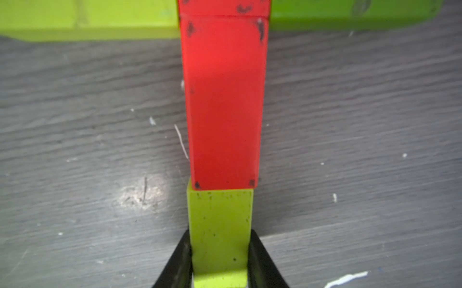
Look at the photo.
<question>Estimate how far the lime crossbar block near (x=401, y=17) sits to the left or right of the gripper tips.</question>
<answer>6.2 cm right</answer>
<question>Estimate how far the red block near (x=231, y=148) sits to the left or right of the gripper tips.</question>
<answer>0.3 cm right</answer>
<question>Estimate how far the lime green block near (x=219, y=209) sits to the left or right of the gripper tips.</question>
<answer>0.2 cm left</answer>
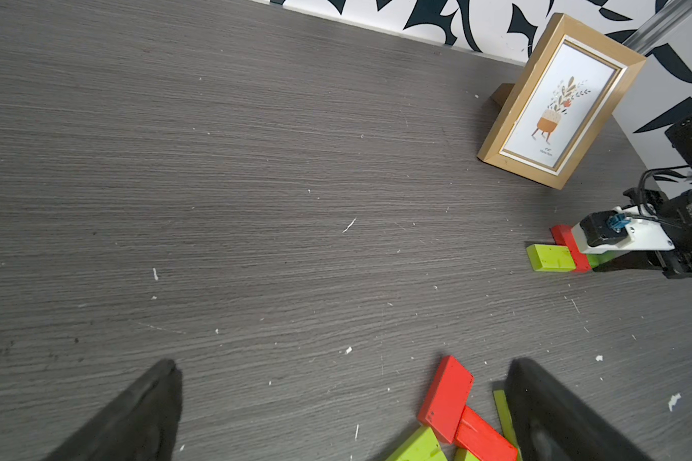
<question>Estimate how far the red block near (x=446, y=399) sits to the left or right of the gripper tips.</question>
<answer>9.5 cm right</answer>
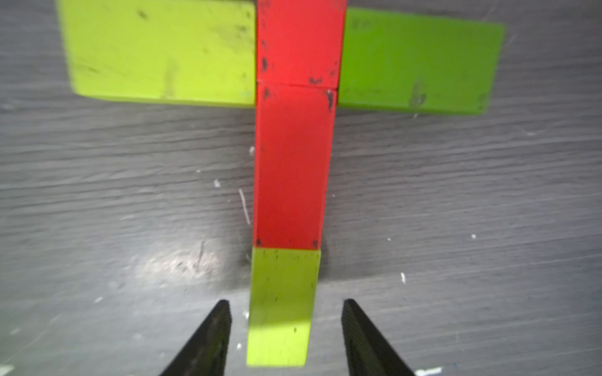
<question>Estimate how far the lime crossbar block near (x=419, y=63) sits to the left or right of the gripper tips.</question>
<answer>4.7 cm right</answer>
